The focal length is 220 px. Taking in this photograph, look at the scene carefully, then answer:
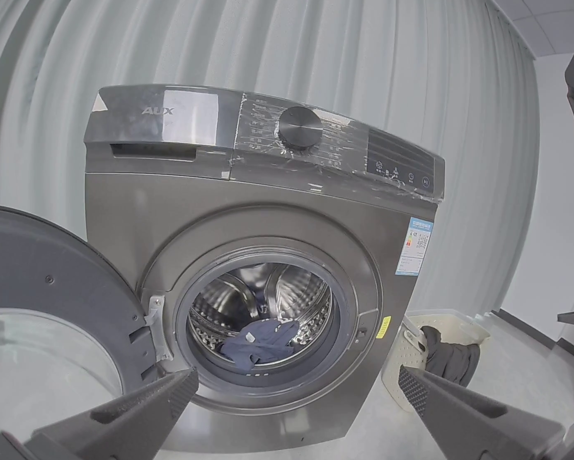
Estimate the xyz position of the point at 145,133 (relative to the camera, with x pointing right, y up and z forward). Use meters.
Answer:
(-0.179, 0.128, 0.240)

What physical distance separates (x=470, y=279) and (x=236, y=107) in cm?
178.9

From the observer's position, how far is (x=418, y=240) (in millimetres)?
372

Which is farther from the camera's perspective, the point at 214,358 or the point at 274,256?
the point at 214,358

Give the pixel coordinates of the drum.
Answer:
(261, 341)

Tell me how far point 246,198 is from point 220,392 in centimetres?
39.1

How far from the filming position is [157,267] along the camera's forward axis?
295 millimetres

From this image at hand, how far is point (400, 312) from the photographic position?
40.3 cm

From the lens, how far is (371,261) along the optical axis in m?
0.361

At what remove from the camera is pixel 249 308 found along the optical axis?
0.643 m

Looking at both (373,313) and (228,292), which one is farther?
(228,292)

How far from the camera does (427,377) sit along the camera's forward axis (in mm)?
67

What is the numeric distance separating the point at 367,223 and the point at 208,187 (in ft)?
0.813

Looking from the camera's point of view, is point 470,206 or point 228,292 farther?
point 470,206

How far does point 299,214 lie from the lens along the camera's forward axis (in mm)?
320

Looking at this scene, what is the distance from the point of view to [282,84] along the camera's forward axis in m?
0.754

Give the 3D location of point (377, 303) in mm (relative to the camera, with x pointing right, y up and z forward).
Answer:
(178, -141, 385)

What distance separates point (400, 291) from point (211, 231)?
0.368 meters
